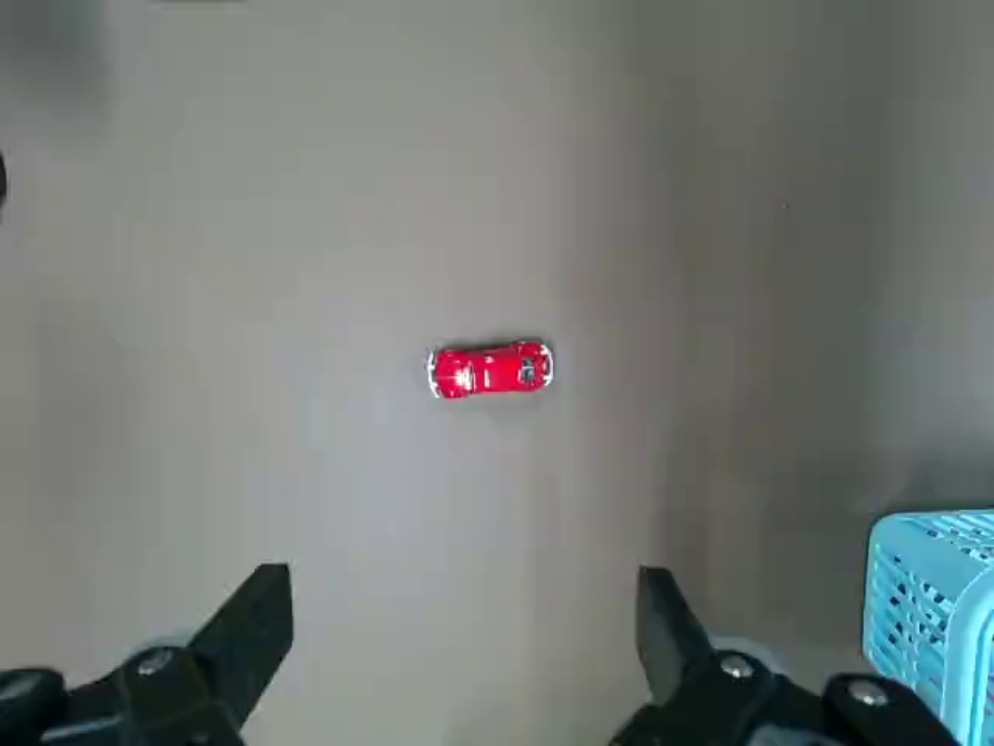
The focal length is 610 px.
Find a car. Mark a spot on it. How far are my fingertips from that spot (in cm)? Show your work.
Where the fingertips would meet: pixel (467, 577), depth ≈ 15.6 cm
Car: pixel (490, 372), depth ≈ 55.4 cm
Forward = object depth - fingertip depth = 55.4 - 15.6 = 39.8 cm
Right of the fingertips ≈ -0.1 cm
Down from the fingertips ≈ -5.9 cm
Straight-line distance = sqrt(forward^2 + right^2 + down^2) = sqrt(39.8^2 + (-0.1)^2 + (-5.9)^2) = 40.2 cm
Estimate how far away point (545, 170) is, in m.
0.554
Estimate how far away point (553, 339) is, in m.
0.581
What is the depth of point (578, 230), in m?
0.563
